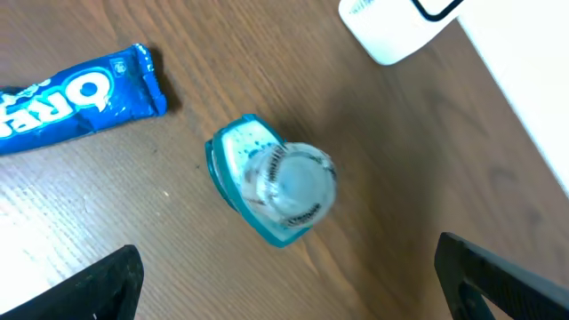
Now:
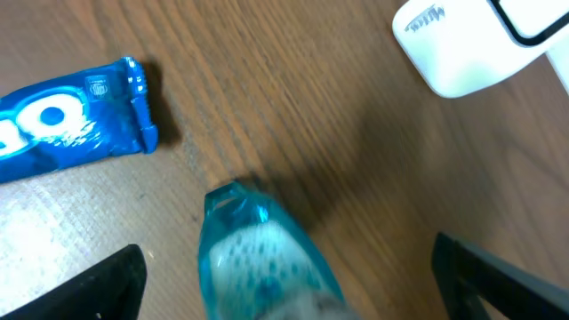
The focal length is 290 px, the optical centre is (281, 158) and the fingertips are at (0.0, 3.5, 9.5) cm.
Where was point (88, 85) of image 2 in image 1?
[113, 65]
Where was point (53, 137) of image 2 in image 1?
[91, 105]
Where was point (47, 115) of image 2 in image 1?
[85, 88]
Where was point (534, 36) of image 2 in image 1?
[438, 13]
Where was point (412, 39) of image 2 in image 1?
[355, 20]
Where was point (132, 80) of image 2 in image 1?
[142, 61]
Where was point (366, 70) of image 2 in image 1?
[321, 47]
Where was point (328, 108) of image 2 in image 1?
[293, 77]
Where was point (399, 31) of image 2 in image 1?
[344, 14]
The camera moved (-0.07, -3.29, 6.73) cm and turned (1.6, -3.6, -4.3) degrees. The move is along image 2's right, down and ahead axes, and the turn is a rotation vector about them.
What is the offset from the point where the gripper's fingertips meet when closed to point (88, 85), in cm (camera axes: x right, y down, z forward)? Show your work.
Same point in image 1: (113, 65)
Lens distortion: small
With the camera's turn undone = (113, 65) rotated by (-1.6, 3.6, 4.3) degrees = (145, 66)
Disparity in x = 145 - 88 = 57 px
Pixels from centre = 145 - 281 = -136 px
Depth = (focal length * move right - pixels from centre * move ahead) / disparity = (290 * (-0.07) - (-136) * 6.73) / 57 = (-20.3 - (-915.28)) / 57 = 894.98 / 57 = 15.7 cm
Right of the camera ≈ -10.6 cm
Down from the camera ≈ -4.0 cm
From the fingertips = (right, down, depth) - fingertips = (-10.6, -4.0, 15.7) - (0.0, 3.5, 9.5) = (-10.6, -7.5, 6.2) cm
Between the fingers? no
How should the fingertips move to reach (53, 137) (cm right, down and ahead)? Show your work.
Same point in image 1: (91, 105)
Lens distortion: small
With the camera's turn undone = (91, 105) rotated by (-1.6, 3.6, 4.3) degrees = (121, 102)
Disparity in x = 121 - 53 = 68 px
Pixels from centre = 121 - 281 = -160 px
Depth = (focal length * move right - pixels from centre * move ahead) / disparity = (290 * (-0.07) - (-160) * 6.73) / 68 = (-20.3 - (-1076.8)) / 68 = 1056.5 / 68 = 15.5 cm
Right of the camera ≈ -12.4 cm
Down from the camera ≈ -1.2 cm
From the fingertips = (right, down, depth) - fingertips = (-12.4, -1.2, 15.5) - (0.0, 3.5, 9.5) = (-12.4, -4.7, 6.0) cm
Between the fingers? no
